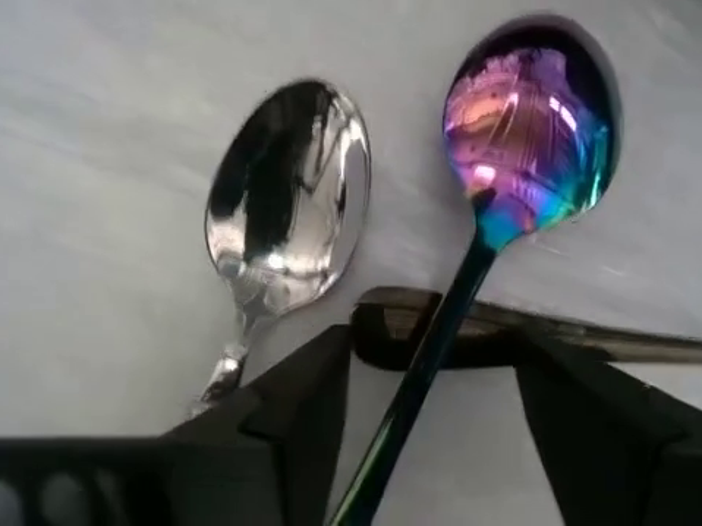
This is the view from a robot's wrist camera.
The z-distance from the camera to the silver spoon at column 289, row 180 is 10 centimetres.
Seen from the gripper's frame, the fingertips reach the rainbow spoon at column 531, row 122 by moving 2 centimetres right, 5 centimetres up and 1 centimetre forward.
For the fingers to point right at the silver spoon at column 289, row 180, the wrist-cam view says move up.
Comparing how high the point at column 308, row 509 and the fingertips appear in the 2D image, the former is lower.
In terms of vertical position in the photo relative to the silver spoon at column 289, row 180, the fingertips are further down.
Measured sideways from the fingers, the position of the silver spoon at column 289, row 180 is 3 centimetres left.
